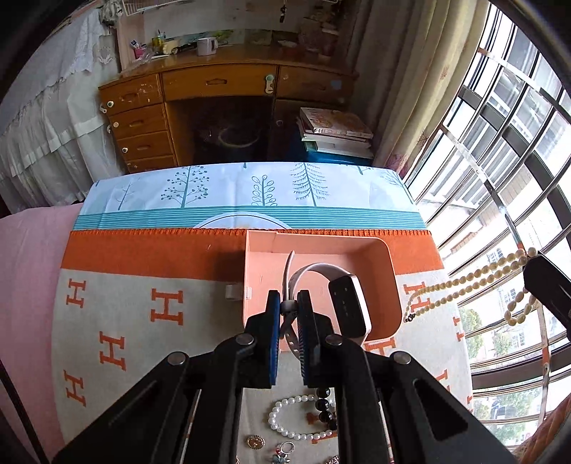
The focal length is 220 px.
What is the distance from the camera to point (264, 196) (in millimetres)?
344

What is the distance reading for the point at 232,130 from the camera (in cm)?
114.8

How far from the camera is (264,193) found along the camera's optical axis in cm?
34.7

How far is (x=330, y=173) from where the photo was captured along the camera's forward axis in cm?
39.4

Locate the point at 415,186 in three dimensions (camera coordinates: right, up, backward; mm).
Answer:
(606, 258, -858)

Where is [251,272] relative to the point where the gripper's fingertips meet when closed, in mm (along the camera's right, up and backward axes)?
(-41, -3, -141)

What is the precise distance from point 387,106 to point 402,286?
679 millimetres

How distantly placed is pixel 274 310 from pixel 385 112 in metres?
0.837

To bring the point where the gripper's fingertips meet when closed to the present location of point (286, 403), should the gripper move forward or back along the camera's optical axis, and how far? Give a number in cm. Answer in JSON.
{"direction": "forward", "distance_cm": 6.5}

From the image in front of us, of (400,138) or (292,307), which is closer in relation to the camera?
(292,307)

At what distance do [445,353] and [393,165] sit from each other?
57.7cm

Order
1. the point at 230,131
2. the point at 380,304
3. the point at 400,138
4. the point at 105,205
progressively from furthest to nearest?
the point at 230,131 → the point at 400,138 → the point at 105,205 → the point at 380,304

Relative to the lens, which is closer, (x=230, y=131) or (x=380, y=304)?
(x=380, y=304)

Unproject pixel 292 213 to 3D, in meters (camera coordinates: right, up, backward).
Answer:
(0.012, 0.044, -0.333)

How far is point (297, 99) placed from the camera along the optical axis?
81.0 cm

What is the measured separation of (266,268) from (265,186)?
5.90 inches

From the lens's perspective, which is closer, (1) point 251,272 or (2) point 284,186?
(1) point 251,272

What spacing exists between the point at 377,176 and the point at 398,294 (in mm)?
275

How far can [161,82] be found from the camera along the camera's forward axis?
63.7cm

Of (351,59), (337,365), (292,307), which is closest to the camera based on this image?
(337,365)

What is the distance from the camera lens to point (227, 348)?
0.242 feet

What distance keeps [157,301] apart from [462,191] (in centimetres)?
89.2

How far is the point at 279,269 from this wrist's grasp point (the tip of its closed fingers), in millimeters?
148

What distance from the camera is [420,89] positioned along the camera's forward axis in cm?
40.4

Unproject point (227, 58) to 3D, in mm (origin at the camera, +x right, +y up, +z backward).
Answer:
(-233, 748, -640)

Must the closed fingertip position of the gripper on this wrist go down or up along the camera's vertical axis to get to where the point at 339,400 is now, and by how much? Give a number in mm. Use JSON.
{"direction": "down", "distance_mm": 17}

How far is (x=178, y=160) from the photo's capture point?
103.1 centimetres
